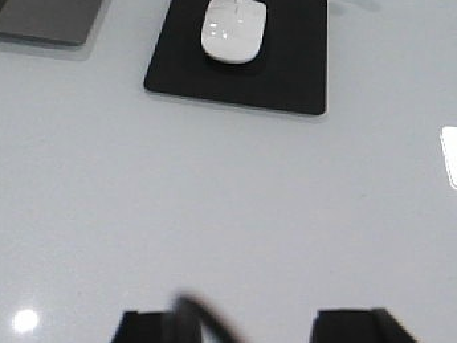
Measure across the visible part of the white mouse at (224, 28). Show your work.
True size ≈ 5.6 cm
Opposite edges: (203, 26), (262, 34)
Size in pixels = √((262 − 203)² + (34 − 26)²) = 60 px
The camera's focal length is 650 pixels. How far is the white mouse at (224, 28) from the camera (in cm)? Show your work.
Distance = focal length × true size / size in pixels = 650 × 5.6 / 60 = 60.7 cm
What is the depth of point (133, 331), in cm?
10.3
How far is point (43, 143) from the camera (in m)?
0.51
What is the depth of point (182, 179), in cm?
50.3
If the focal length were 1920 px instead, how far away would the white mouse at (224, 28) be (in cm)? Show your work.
Distance = focal length × true size / size in pixels = 1920 × 5.6 / 60 = 179.2 cm
